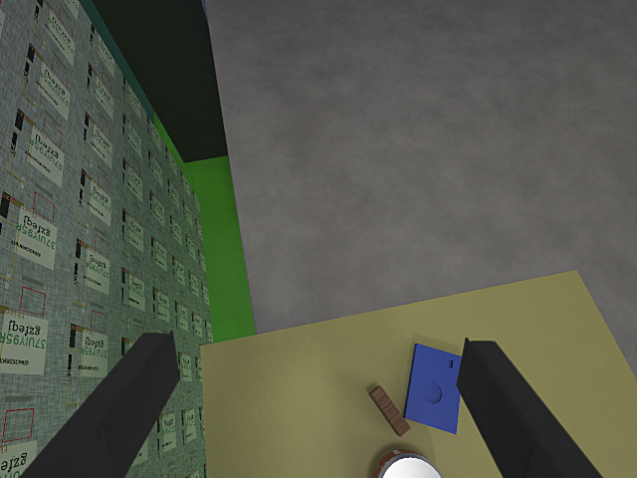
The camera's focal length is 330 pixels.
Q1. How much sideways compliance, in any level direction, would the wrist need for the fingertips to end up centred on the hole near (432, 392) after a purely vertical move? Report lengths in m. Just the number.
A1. 0.158

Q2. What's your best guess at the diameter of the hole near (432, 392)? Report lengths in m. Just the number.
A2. 0.026

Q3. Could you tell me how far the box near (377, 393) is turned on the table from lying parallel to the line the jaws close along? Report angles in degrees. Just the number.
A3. 54

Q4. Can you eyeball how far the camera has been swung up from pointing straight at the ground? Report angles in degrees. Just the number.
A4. 24

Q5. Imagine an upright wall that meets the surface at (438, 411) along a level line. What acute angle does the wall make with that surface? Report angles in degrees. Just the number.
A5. 90

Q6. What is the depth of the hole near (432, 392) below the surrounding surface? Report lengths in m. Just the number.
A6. 0.003

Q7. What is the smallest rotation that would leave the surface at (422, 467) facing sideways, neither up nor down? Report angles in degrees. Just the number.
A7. 89

